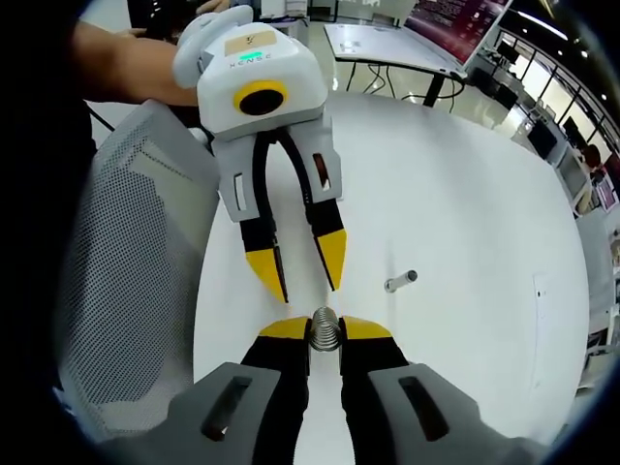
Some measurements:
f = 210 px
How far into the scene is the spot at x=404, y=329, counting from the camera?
20.0 cm
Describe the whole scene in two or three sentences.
A wide-angle view looks over a white table in a bright indoor space, where two grippers with yellow-tipped fingers face each other. The nearer one holds a small coiled metal piece, and a small metal cylinder stands on the table to the right. A grey mesh chair is on the left, a person's arm is visible at the upper left, and more desks and equipment are in the background.
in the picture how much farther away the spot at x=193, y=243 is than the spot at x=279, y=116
14.4 cm
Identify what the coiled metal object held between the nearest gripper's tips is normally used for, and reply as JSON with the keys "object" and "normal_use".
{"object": "spring", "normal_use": "storing mechanical energy and pushing or pulling back when compressed or stretched"}
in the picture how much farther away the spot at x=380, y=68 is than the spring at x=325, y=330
44.3 cm
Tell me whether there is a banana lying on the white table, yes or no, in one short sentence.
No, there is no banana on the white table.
